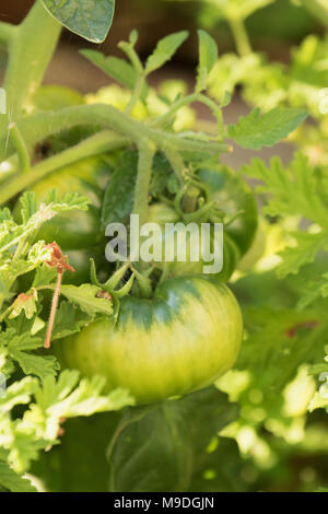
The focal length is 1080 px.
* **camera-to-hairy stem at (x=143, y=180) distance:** 50.6 cm
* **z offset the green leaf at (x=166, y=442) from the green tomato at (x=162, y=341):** 10.0 cm
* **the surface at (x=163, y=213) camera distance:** 51.3 cm
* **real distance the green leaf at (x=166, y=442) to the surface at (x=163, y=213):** 13.3 cm
